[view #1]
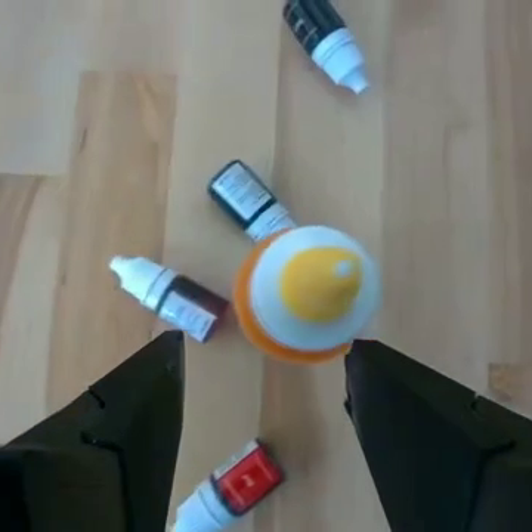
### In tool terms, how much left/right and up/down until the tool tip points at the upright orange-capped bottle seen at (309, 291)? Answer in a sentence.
Jog 6 millimeters right and 19 millimeters up.

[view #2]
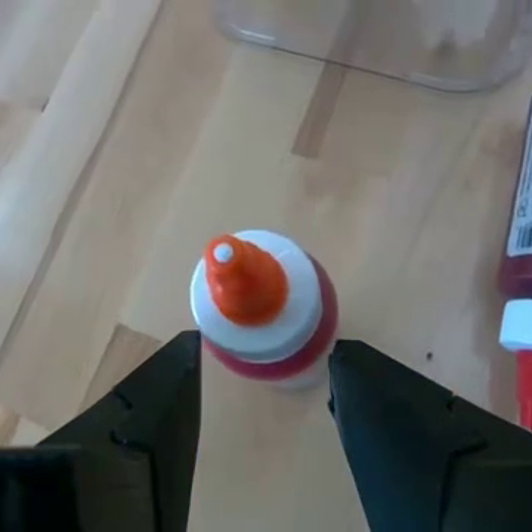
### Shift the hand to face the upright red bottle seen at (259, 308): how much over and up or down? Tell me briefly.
4 millimeters left and 17 millimeters up in the gripper's frame.

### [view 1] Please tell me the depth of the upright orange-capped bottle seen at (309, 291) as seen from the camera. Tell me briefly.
About 95 millimeters.

